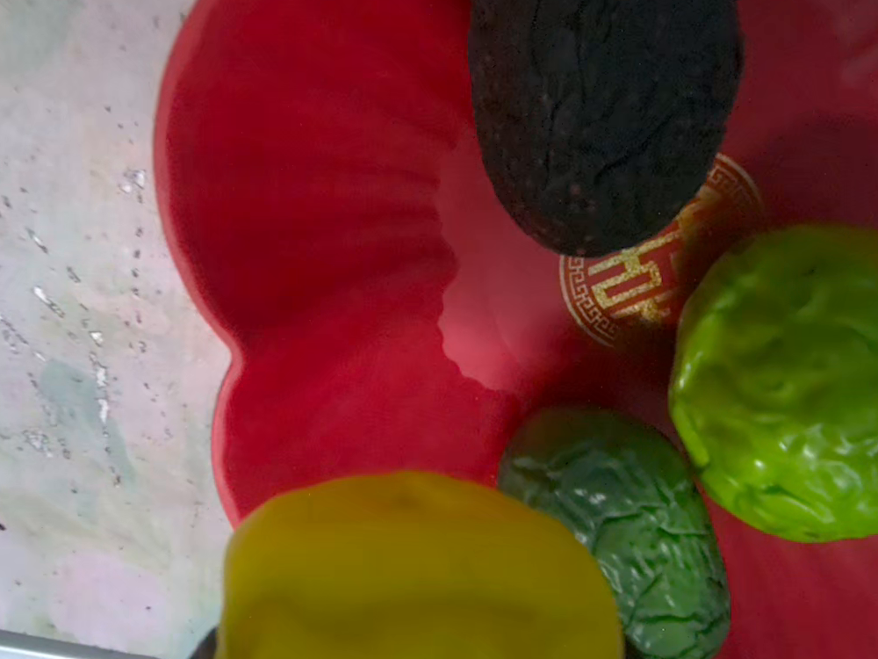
(1) Of the two ends of the x-interval covering the dark avocado @ (606, 16) and the bumpy green citrus, which, right or left, is set by the bumpy green citrus?
Solution: right
(2) On a mirror-reversed display of this view, which side of the bumpy green citrus would the dark avocado @ (606, 16) show up on, right or left?
Solution: right
(3) If a scanner read this picture from top to bottom, which of the green avocado @ (625, 539) or the bumpy green citrus would get scanned first?
Solution: the bumpy green citrus
(4) Lowering the maximum range of a depth filter until one of the dark avocado @ (606, 16) or the green avocado @ (625, 539) is dropped, which goes first?
Solution: the green avocado
(5) To tow the green avocado @ (625, 539) toward the nearer side edge of the picture, do you pull it right?
Solution: yes
